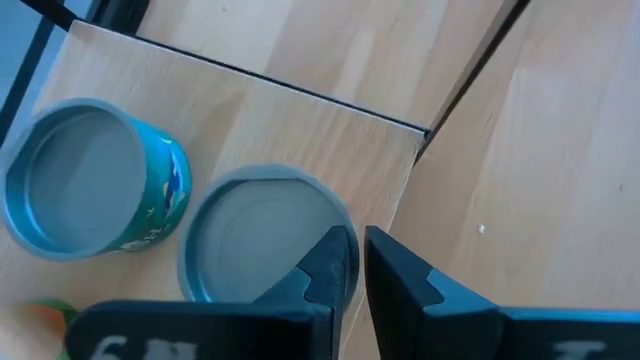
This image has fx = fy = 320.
(1) If this photo were flipped horizontally, would the blue-labelled can at (90,190) appear on the right or left side of the gripper?
Solution: right
(2) In a mirrored copy of this image, which would be further right, the grey-topped can at (250,240) or the blue-labelled can at (90,190)?
Solution: the blue-labelled can
